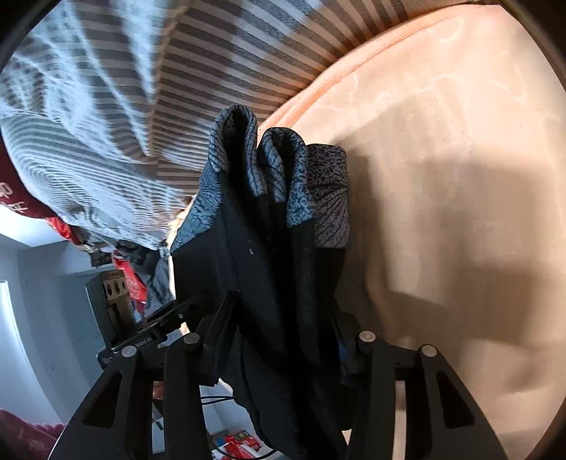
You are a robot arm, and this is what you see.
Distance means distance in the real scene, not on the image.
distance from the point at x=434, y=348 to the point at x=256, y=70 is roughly 19.7cm
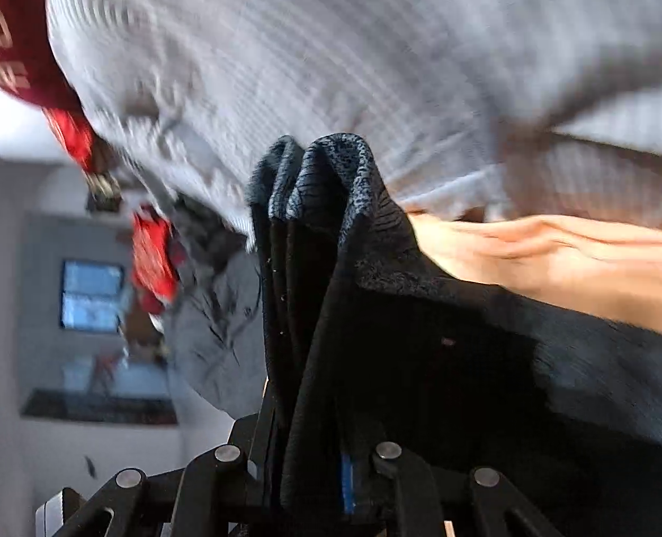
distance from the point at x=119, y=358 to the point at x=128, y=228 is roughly 146.1cm
